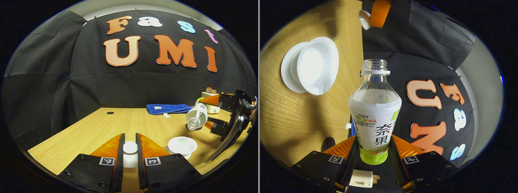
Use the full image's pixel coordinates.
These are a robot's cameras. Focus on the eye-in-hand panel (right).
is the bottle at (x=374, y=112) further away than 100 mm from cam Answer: No
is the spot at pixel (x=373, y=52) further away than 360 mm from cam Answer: Yes
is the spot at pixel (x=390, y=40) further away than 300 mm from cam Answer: Yes
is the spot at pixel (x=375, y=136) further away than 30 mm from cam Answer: Yes
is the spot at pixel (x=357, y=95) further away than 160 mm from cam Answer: No
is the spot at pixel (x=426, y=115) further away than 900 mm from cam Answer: No
